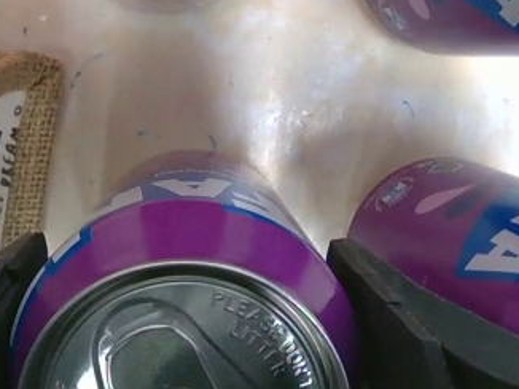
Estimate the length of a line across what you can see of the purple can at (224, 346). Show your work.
Physical size ≈ 5.8 cm
Opposite edges: (11, 345), (357, 348)
Apparent size = sqrt((357 - 11)^2 + (348 - 345)^2) = 346 px
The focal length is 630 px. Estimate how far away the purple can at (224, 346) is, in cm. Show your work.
Distance = focal length * physical size / apparent size = 630 * 5.8 / 346 = 10.6 cm
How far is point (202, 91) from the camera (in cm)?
20.6
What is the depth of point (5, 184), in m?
0.19
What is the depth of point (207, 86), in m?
0.21
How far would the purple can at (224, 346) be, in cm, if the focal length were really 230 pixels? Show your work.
Distance = focal length * physical size / apparent size = 230 * 5.8 / 346 = 3.9 cm
